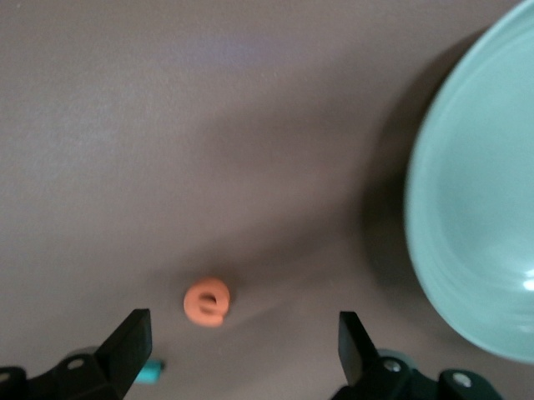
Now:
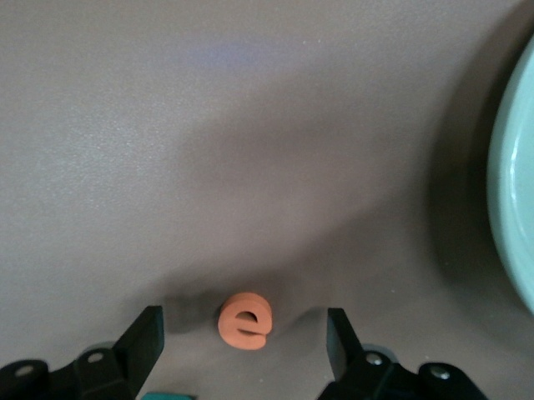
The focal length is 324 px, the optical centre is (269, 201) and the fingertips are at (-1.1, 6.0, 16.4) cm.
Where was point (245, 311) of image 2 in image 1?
[207, 295]
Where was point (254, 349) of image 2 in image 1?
[213, 326]
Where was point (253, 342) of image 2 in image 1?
[212, 320]
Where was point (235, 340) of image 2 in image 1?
[197, 318]
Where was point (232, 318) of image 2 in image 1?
[196, 300]
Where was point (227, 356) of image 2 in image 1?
[190, 330]
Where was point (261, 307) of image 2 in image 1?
[221, 291]
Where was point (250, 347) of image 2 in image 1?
[210, 325]
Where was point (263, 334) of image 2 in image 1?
[220, 314]
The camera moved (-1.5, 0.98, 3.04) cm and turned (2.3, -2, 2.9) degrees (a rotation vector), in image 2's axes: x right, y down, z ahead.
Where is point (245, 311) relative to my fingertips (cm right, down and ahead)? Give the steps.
Match in image 1: (207, 295)
Lens distortion: small
Corrected for the turn = (207, 295) rotated by (-2.3, 2, -2.9) degrees = (223, 311)
Disparity in x = 223 - 245 = -22 px
Pixels from centre = 223 - 269 = -46 px
Depth = (focal length * move right - pixels from centre * move ahead) / disparity = (324 * (-1.5) - (-46) * 3.04) / (-22) = (-486 - (-139.84)) / (-22) = -346.16 / (-22) = 15.7 cm
Right of the camera = (x - centre x) * depth / focal length = (245 - 269) * 15.7 / 324 = -1.2 cm
Down from the camera = (y - centre y) * depth / focal length = (311 - 201) * 15.7 / 324 = 5.3 cm
Offset = (right, down, depth) - fingertips = (-1.2, 5.3, 15.7) - (-1.1, 6.0, 16.4) = (-0.1, -0.7, -0.7) cm
Between the fingers? yes
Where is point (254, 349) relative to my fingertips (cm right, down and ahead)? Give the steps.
Match in image 1: (213, 326)
Lens distortion: small
Corrected for the turn = (213, 326) rotated by (-2.3, 2, -2.9) degrees = (231, 343)
Disparity in x = 231 - 254 = -23 px
Pixels from centre = 231 - 269 = -38 px
Depth = (focal length * move right - pixels from centre * move ahead) / disparity = (324 * (-1.5) - (-38) * 3.04) / (-23) = (-486 - (-115.52)) / (-23) = -370.48 / (-23) = 16.1 cm
Right of the camera = (x - centre x) * depth / focal length = (254 - 269) * 16.1 / 324 = -0.7 cm
Down from the camera = (y - centre y) * depth / focal length = (349 - 201) * 16.1 / 324 = 7.4 cm
Offset = (right, down, depth) - fingertips = (-0.7, 7.4, 16.1) - (-1.1, 6.0, 16.4) = (0.4, 1.4, -0.3) cm
Between the fingers? maybe
